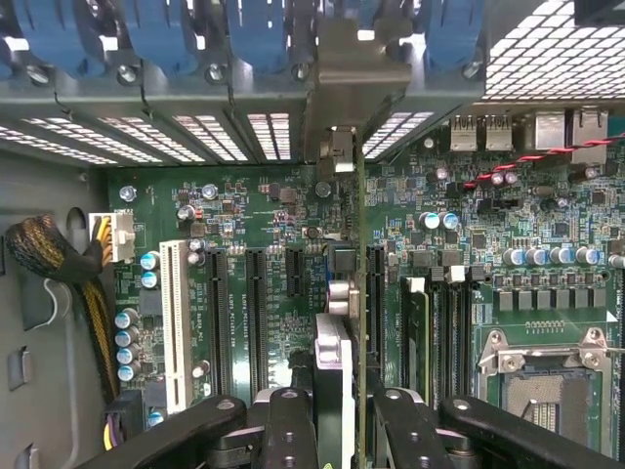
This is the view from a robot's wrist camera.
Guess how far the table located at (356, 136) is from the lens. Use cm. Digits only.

not found

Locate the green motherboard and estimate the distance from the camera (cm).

(264, 210), 20.0 cm

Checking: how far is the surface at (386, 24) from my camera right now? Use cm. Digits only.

8.5

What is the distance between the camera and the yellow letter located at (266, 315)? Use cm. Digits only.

not in this picture

